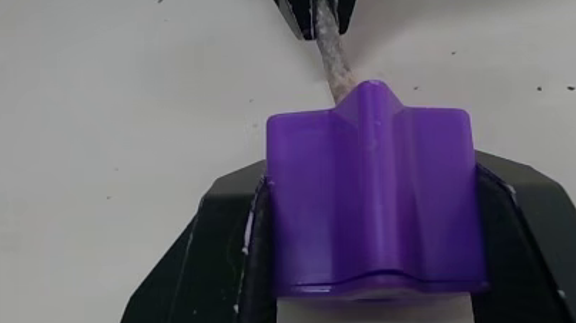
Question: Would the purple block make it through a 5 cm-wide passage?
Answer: Yes.

